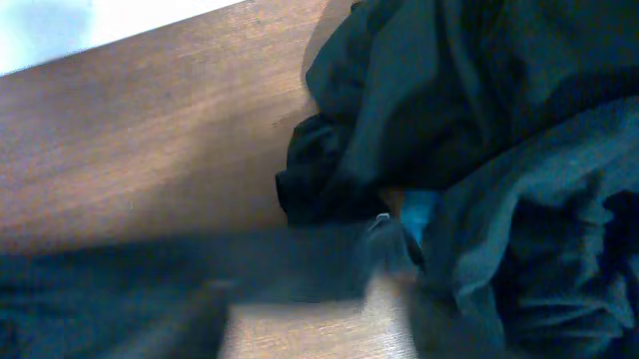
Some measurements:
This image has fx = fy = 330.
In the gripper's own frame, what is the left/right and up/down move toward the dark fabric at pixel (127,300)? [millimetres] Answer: Left 178 mm, then down 158 mm
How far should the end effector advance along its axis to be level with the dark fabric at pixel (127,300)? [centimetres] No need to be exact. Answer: 15 cm
